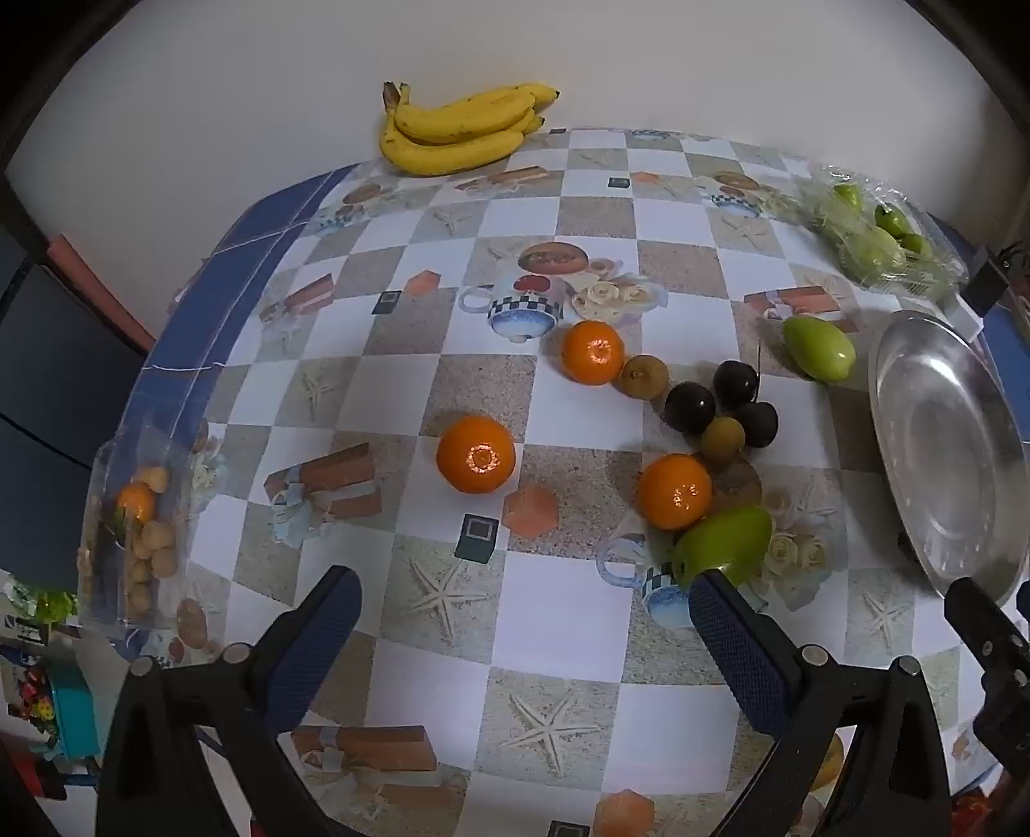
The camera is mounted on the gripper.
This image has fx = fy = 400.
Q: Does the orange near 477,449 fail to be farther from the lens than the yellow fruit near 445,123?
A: Yes
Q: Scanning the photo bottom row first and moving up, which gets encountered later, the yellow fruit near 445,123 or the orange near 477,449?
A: The yellow fruit
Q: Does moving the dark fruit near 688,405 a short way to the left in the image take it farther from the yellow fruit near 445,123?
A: No
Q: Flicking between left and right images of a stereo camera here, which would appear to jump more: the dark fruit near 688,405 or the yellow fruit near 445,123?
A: The dark fruit
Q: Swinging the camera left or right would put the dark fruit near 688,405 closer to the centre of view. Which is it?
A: Right
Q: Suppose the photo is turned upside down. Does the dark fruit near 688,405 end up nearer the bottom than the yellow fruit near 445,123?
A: No
